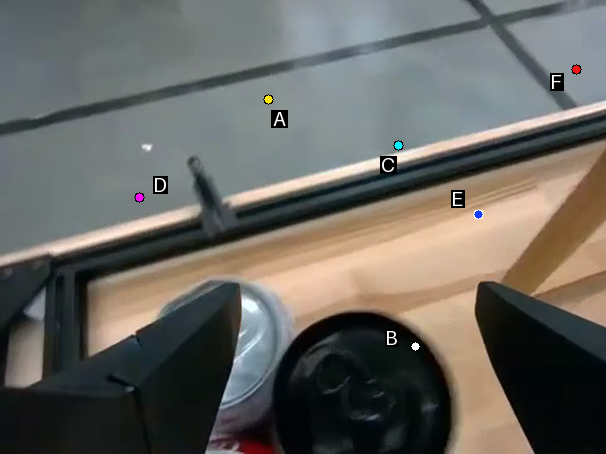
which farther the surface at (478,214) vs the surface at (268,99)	The surface at (268,99).
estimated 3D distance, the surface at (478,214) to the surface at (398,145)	120.0 centimeters.
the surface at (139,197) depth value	144.0 centimeters.
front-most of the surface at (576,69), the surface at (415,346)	The surface at (415,346).
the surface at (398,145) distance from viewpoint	147.8 centimeters.
